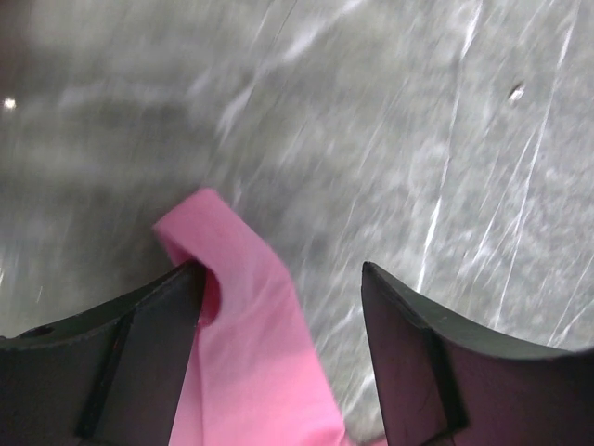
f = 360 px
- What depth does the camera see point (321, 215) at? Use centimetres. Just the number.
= 17.9
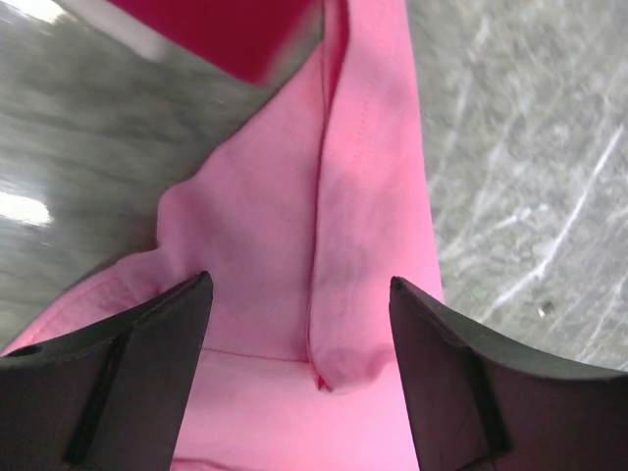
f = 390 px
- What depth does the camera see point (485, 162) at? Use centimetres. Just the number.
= 19.1
